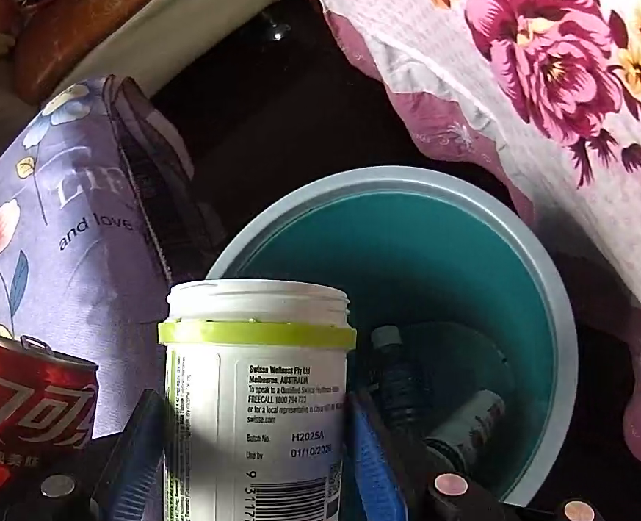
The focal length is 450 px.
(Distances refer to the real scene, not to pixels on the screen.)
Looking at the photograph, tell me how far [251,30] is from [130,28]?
0.408 meters

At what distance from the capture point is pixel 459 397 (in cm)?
42.8

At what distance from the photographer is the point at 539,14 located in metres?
0.202

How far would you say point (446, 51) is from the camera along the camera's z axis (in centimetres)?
33.5

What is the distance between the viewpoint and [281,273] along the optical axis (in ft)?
1.049

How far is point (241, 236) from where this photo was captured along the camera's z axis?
0.973 ft

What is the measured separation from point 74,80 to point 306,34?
61.1 cm

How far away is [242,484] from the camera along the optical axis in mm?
94

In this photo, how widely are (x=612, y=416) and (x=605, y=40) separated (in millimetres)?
398

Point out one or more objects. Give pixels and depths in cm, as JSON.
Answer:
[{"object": "can", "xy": [27, 409], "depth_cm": 13.2}, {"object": "white supplement tub", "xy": [255, 461], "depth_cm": 9.6}, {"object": "teal bin", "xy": [534, 268], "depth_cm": 21.4}, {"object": "dark bottle", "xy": [397, 380], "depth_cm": 42.2}, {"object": "small container", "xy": [471, 423], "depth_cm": 35.6}]

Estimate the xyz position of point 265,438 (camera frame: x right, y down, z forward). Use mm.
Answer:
(-12, 41, 98)

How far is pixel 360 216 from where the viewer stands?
0.300 metres

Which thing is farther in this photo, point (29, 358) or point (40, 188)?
point (40, 188)

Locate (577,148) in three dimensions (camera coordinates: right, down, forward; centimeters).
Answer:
(16.0, -6.9, 24.1)

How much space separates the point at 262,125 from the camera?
41.28 inches

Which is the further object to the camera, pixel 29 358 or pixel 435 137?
pixel 435 137

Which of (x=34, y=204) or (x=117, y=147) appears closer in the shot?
(x=34, y=204)
